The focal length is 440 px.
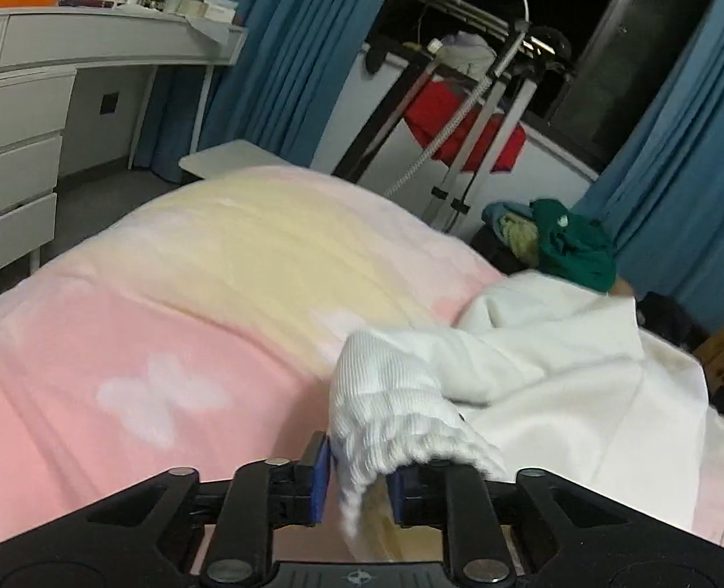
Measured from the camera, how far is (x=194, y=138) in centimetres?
183.6

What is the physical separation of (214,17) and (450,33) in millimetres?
1249

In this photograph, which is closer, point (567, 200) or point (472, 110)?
point (472, 110)

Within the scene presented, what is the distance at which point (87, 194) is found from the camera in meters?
1.64

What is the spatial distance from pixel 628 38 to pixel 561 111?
1.741 ft

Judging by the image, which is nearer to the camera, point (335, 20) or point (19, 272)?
point (19, 272)

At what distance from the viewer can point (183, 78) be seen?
1.75 m

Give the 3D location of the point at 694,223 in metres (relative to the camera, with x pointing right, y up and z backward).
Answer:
(1.523, 0.372, -1.608)

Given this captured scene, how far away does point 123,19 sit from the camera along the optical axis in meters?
0.94

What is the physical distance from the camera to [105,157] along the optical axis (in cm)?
178.0

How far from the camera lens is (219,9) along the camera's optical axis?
4.883 feet

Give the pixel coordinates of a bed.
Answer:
(132,353)

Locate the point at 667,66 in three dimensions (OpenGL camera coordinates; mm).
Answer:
(1414, 1114, -1506)

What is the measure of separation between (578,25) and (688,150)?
0.74m

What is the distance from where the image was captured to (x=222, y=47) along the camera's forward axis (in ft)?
5.00

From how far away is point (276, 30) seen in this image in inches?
65.62

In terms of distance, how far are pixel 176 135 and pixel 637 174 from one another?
6.710 feet
